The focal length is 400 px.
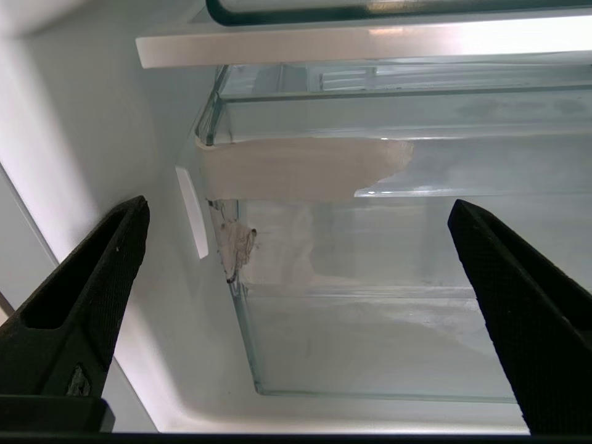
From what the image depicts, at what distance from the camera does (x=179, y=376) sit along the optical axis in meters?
0.160

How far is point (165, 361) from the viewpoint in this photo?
5.95 inches

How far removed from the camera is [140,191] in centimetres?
13.0

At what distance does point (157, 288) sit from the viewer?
14.2 cm

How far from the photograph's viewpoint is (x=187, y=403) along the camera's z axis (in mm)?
170
